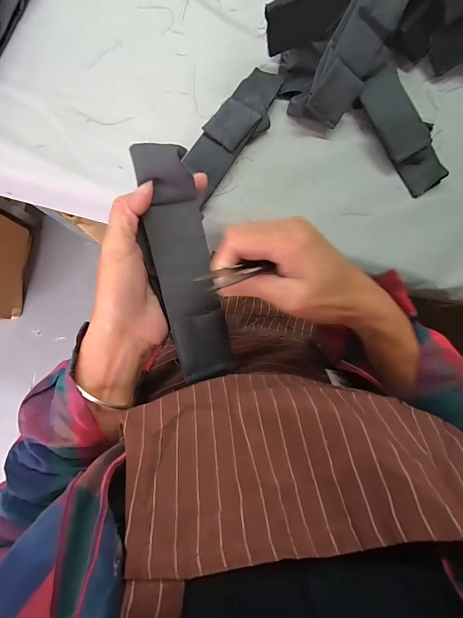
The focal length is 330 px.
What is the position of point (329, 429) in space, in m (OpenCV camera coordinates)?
(0.057, 0.071, 0.192)

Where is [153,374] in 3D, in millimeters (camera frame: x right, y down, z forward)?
(-83, 69, 349)

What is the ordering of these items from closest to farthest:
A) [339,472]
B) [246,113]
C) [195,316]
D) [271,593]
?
[271,593]
[339,472]
[195,316]
[246,113]

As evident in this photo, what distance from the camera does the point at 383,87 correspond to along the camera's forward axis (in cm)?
37.2

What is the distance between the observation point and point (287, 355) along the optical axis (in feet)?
1.101

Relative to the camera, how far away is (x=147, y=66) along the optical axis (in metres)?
0.389

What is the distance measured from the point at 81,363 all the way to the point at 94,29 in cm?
39.7

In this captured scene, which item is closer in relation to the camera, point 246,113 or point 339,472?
point 339,472

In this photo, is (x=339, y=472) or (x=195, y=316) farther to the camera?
(x=195, y=316)

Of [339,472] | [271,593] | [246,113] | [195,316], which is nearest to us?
[271,593]

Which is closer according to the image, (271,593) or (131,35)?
(271,593)

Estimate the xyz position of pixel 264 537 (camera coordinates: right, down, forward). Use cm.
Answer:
(1.5, 10.7, 15.4)

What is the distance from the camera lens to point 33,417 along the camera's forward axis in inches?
10.31

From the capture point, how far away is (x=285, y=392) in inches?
8.74

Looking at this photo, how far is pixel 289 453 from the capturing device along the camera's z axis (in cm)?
19.2

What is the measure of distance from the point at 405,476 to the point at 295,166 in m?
0.334

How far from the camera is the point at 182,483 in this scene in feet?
0.587

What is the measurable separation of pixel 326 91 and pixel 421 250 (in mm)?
206

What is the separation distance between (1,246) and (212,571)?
41.60 inches

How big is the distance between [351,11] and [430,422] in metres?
0.392

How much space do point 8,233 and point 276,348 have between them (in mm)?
935

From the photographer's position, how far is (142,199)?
0.774 feet

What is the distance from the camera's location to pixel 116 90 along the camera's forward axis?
38.7 cm
